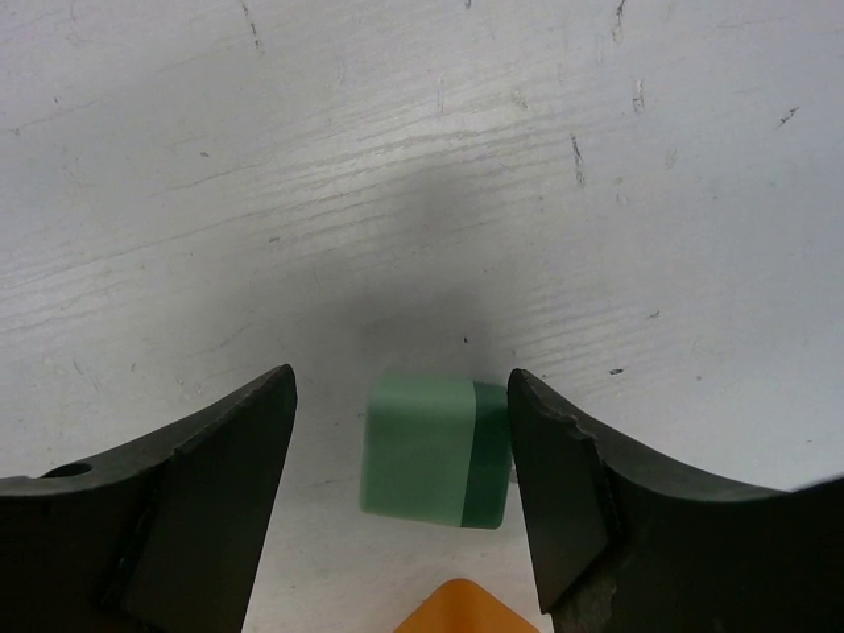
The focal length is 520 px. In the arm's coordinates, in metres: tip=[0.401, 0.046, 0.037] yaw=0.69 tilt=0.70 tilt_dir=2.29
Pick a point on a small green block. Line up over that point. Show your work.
Small green block: pixel (435, 450)
Going straight down, the gripper lands at: (404, 366)
Gap right in the picture ≈ 0.010 m
Gap up in the picture ≈ -0.019 m
Picture right, in the arm's axes = (cos(yaw), sin(yaw)) = (cos(0.69), sin(0.69)) = (0.771, 0.637)
Picture up, in the arm's axes = (-sin(yaw), cos(yaw)) = (-0.637, 0.771)
Move = gap right × picture right + gap up × picture up = 0.010 × (0.771, 0.637) + (-0.019) × (-0.637, 0.771) = (0.020, -0.008) m
New position = tip + move = (0.401, 0.046) + (0.020, -0.008) = (0.421, 0.038) m
Distance to move = √(0.020² + (-0.008)²) = 0.022 m
Already lined up (within 0.02 m)? 0.022 ≥ 0.02, so no
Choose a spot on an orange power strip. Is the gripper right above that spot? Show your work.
Orange power strip: pixel (462, 609)
Going straight down, the gripper lands at: (404, 366)
Gap right in the picture ≈ 0.021 m
Gap up in the picture ≈ -0.086 m
Picture right, in the arm's axes = (cos(yaw), sin(yaw)) = (cos(0.69), sin(0.69)) = (0.771, 0.637)
Picture up, in the arm's axes = (-sin(yaw), cos(yaw)) = (-0.637, 0.771)
Move = gap right × picture right + gap up × picture up = 0.021 × (0.771, 0.637) + (-0.086) × (-0.637, 0.771) = (0.071, -0.053) m
New position = tip + move = (0.401, 0.046) + (0.071, -0.053) = (0.472, -0.007) m
Distance to move = √(0.071² + (-0.053)²) = 0.089 m
Lined up (within 0.02 m)? 0.089 ≥ 0.02, so no
